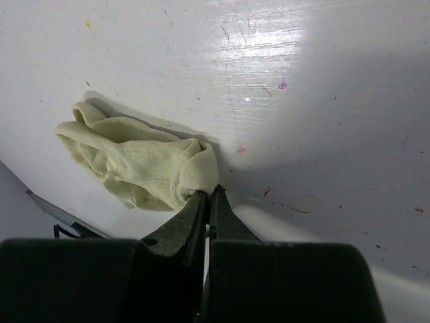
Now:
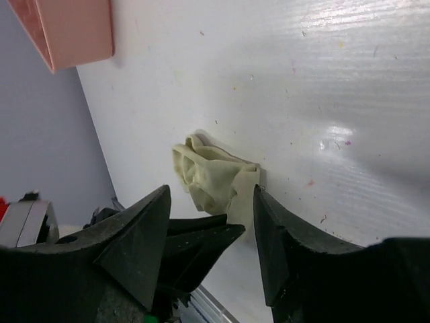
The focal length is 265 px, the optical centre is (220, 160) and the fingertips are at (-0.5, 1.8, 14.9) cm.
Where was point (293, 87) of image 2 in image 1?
[172, 4]
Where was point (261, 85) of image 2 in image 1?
[123, 10]
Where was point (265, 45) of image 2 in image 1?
out of view
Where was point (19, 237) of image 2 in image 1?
out of view
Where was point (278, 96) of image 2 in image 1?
[155, 25]
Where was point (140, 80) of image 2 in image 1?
out of view
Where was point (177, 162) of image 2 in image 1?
[74, 149]
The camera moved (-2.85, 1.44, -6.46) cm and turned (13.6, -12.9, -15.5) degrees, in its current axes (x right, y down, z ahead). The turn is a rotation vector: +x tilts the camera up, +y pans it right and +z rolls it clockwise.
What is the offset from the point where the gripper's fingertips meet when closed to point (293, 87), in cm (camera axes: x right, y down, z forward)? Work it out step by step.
In image 1: (172, 4)
Lens distortion: small
Without the rotation = (172, 4) rotated by (-13.6, 12.9, 15.5) degrees = (265, 80)
Parallax in x = 265 − 293 = -28 px
Pixels from centre = 265 − 220 = 45 px
Depth = (focal length × move right − pixels from centre × move ahead) / parallax = (265 × (-2.85) − 45 × (-6.46)) / (-28) = (-755.25 − (-290.7)) / (-28) = -464.55 / (-28) = 16.6 cm
Right of the camera = (x − centre x) × depth / focal length = (293 − 220) × 16.6 / 265 = 4.6 cm
Down from the camera = (y − centre y) × depth / focal length = (87 − 160) × 16.6 / 265 = -4.6 cm
Offset = (right, down, depth) − fingertips = (4.6, -4.6, 16.6) − (-0.5, 1.8, 14.9) = (5.1, -6.4, 1.7) cm
Would the fingertips close on that exact spot? no
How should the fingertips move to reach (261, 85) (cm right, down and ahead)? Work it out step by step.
In image 1: (123, 10)
Lens distortion: small
Without the rotation = (123, 10) rotated by (-13.6, 12.9, 15.5) degrees = (222, 78)
Parallax in x = 222 − 261 = -39 px
Pixels from centre = 222 − 220 = 2 px
Depth = (focal length × move right − pixels from centre × move ahead) / parallax = (265 × (-2.85) − 2 × (-6.46)) / (-39) = (-755.25 − (-12.92)) / (-39) = -742.33 / (-39) = 19.0 cm
Right of the camera = (x − centre x) × depth / focal length = (261 − 220) × 19.0 / 265 = 2.9 cm
Down from the camera = (y − centre y) × depth / focal length = (85 − 160) × 19.0 / 265 = -5.4 cm
Offset = (right, down, depth) − fingertips = (2.9, -5.4, 19.0) − (-0.5, 1.8, 14.9) = (3.4, -7.2, 4.1) cm
Would the fingertips close on that exact spot? no
